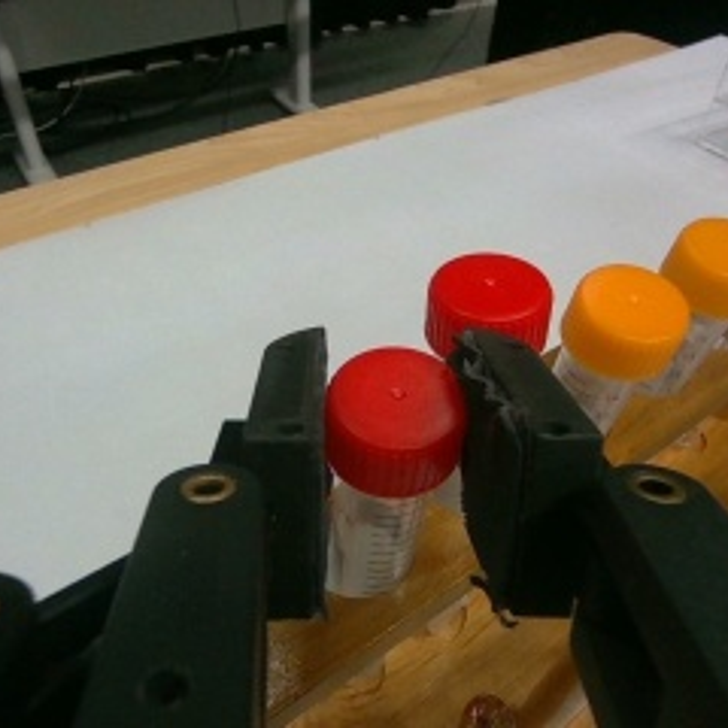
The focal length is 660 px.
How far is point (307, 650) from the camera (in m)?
0.12
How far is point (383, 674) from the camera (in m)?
0.18
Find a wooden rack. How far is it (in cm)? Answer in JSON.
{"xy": [368, 650], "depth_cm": 11.7}
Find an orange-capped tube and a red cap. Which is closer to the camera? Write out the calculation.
Orange-capped tube: pixel (623, 332), depth ≈ 11.7 cm
Red cap: pixel (395, 401), depth ≈ 9.3 cm
Compare the depths: 9.3 < 11.7
Closer: red cap
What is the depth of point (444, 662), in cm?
18.3
